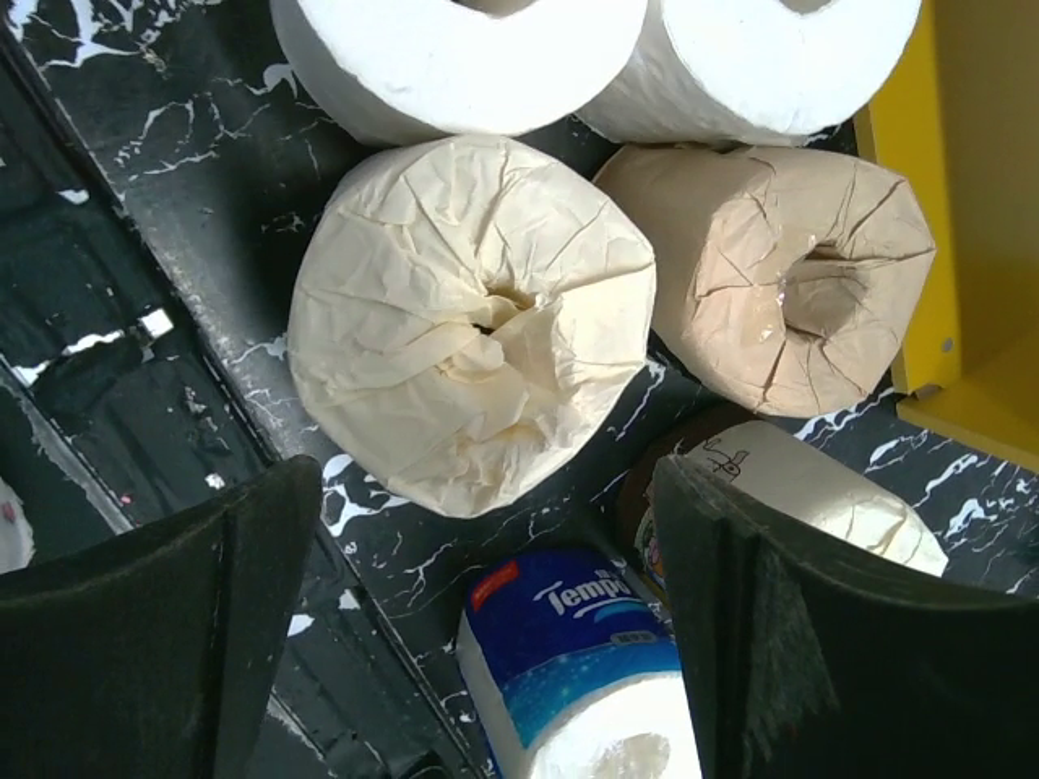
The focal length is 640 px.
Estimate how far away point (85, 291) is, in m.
0.248
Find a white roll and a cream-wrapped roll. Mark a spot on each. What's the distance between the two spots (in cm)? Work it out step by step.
White roll: pixel (406, 72), depth: about 17.0 cm
Cream-wrapped roll: pixel (474, 299), depth: about 18.1 cm
Offset in the image plane: about 6.2 cm
Depth offset = 18.1 - 17.0 = 1.1 cm
Total distance = sqrt(offset in the image plane^2 + depth offset^2) = sqrt(6.2^2 + 1.1^2) = 6.3 cm
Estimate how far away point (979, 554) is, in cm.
52.5
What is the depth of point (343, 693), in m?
0.349
